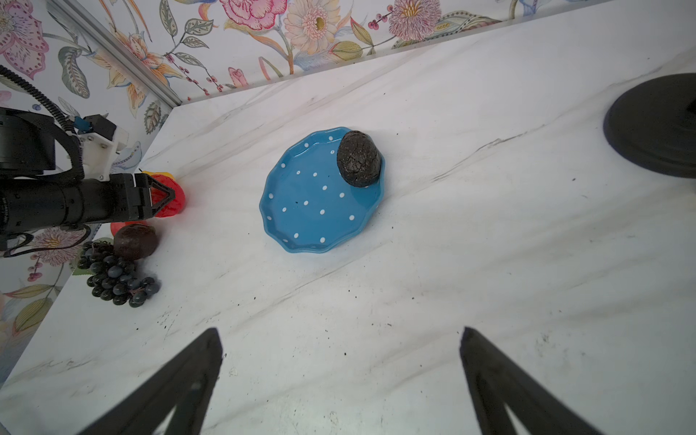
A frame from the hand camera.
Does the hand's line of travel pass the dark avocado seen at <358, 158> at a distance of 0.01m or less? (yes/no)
No.
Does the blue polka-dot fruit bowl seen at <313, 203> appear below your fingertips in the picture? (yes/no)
No.
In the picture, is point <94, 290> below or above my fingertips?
Point <94, 290> appears above the fingertips in the picture.
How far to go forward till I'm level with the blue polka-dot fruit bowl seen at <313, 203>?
Around 0.262m to go.
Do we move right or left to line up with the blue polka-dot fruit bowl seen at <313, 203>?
Should be left.
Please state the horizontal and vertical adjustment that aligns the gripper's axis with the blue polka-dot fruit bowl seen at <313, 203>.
Move 0.042m to the left and 0.066m down.
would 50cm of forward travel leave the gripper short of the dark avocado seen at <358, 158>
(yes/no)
No.
